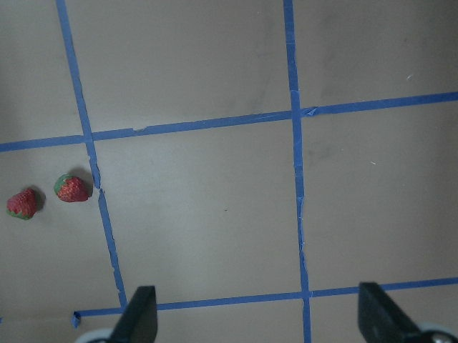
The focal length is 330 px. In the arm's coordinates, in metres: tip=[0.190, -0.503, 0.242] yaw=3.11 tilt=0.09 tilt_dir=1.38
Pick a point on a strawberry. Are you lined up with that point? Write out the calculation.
Strawberry: at (21, 205)
Where the gripper would land: (244, 182)
Error right in the image ≈ -0.258 m
Error up in the image ≈ -0.017 m
Image right, in the arm's axes = (cos(yaw), sin(yaw)) = (cos(3.11), sin(3.11)) = (-1.000, 0.032)
Image up, in the arm's axes = (-sin(yaw), cos(yaw)) = (-0.032, -1.000)
Move = error right × image right + error up × image up = -0.258 × (-1.000, 0.032) + (-0.017) × (-0.032, -1.000) = (0.259, 0.009) m
Target = tip + move = (0.190, -0.503) + (0.259, 0.009) = (0.449, -0.494) m
Distance to move = √(0.259² + 0.009²) = 0.259 m
Lined up (within 0.02 m)? 0.259 ≥ 0.02, so no
